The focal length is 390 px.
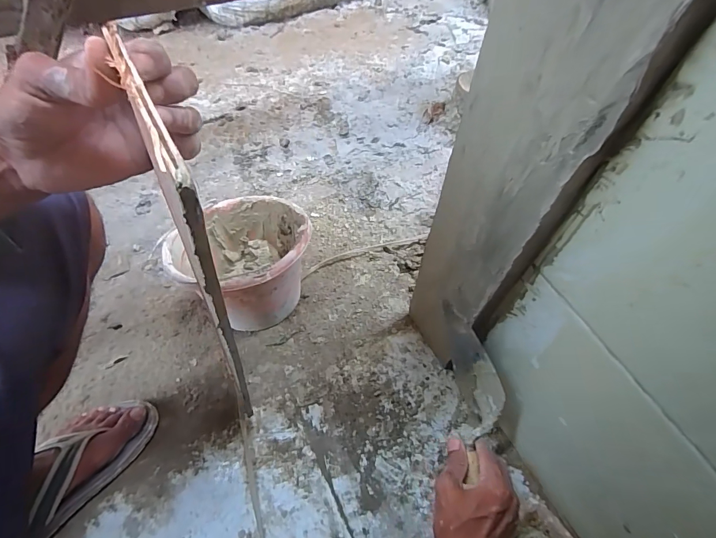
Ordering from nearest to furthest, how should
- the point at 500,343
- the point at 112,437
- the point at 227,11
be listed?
1. the point at 500,343
2. the point at 112,437
3. the point at 227,11

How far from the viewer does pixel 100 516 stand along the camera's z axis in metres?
0.511

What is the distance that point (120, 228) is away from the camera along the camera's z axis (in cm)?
85.5

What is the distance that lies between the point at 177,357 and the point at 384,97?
0.854 metres

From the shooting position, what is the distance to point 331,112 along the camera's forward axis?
1.060 metres

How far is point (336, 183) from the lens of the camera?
93.2 cm

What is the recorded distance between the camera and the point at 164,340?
0.708 meters

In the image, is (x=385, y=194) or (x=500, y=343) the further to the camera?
(x=385, y=194)

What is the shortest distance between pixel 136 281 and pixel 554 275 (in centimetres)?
77.4

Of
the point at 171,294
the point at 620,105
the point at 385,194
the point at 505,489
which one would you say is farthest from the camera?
the point at 385,194

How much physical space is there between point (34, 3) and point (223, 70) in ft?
2.951

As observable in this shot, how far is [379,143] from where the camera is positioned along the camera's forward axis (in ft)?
3.277

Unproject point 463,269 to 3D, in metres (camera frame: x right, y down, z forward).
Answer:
(0.122, 0.001, 0.446)

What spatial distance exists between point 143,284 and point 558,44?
0.807 meters

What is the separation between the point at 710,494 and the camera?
0.285 meters

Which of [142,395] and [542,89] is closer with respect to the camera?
[542,89]

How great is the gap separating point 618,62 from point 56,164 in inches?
13.69

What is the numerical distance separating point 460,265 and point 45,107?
1.270 feet

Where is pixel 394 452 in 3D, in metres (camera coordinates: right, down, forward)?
(0.053, 0.265, 0.559)

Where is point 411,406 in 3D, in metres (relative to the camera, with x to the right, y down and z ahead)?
(0.082, 0.211, 0.592)

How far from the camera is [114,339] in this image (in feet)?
2.366

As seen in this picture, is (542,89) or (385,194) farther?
(385,194)

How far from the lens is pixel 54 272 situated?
0.326 meters
